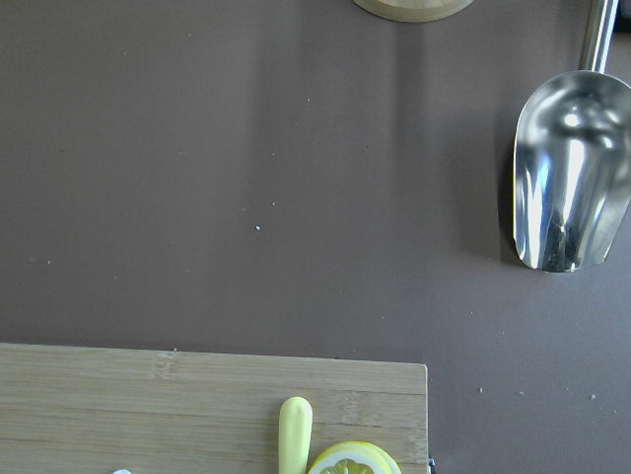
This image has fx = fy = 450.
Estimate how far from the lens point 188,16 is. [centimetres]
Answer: Approx. 40.7 centimetres
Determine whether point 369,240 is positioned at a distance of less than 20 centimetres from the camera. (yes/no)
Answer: No
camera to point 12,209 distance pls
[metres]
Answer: Approx. 0.367 metres
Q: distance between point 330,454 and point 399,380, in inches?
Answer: Approx. 2.6 inches
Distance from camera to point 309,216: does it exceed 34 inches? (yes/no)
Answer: No
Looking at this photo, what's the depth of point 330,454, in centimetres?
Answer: Approx. 29.2 centimetres
